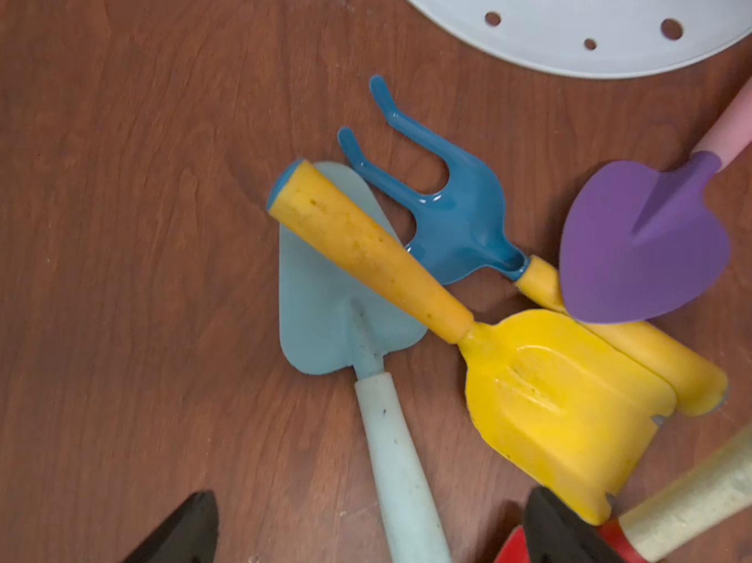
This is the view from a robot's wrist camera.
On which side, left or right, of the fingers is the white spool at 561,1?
It's right for the white spool at 561,1.
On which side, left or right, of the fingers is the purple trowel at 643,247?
It's right for the purple trowel at 643,247.
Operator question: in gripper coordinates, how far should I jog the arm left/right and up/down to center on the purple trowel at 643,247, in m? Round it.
The gripper should go 0.13m right and 0.02m up.
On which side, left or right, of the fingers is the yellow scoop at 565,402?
It's right for the yellow scoop at 565,402.
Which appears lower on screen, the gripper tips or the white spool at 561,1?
In the camera image, the gripper tips appear lower than the white spool at 561,1.
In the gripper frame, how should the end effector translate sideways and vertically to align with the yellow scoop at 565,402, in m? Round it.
Shift 0.09m right and 0.04m down.
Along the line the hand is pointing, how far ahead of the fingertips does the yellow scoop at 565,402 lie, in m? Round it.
That'd be 0.08m.
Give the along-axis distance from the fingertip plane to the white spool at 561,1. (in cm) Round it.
19cm forward.
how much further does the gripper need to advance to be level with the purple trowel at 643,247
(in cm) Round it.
11cm ahead.
